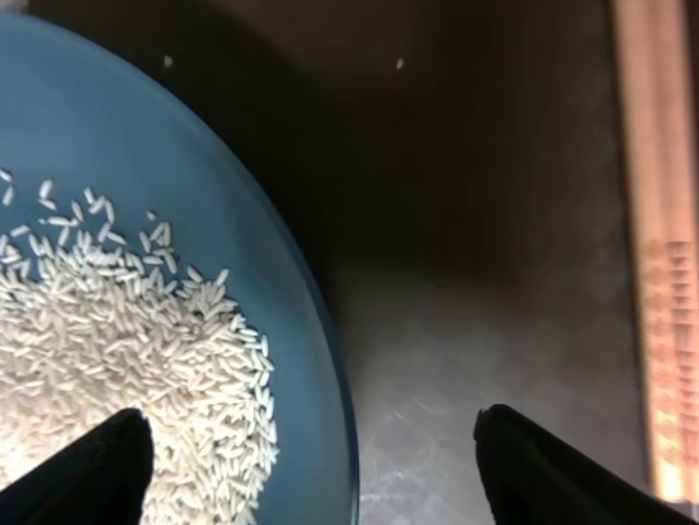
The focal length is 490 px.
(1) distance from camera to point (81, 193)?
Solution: approx. 5.5 inches
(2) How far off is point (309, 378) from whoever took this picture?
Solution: approx. 4.8 inches
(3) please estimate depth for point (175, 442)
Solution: approx. 5.6 inches
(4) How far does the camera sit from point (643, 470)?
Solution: approx. 5.7 inches
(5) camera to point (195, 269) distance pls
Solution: approx. 5.5 inches
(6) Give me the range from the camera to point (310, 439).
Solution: approx. 5.0 inches
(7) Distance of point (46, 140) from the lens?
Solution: approx. 5.2 inches
